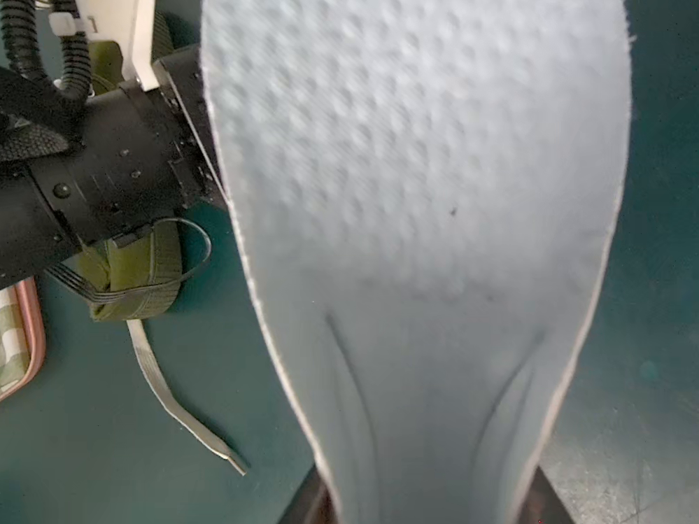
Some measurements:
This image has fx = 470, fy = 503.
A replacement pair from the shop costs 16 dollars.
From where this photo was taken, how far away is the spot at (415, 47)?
about 7.2 cm
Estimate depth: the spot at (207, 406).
about 39.4 cm
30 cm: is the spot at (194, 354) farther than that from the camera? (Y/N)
Y
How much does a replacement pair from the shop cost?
16 dollars
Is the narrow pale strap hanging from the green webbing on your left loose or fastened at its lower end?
Loose at its lower end
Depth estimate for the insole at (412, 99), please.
about 7.4 cm
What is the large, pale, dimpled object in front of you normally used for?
It is normally placed inside a shoe to cushion and support the foot.
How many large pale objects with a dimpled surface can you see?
One
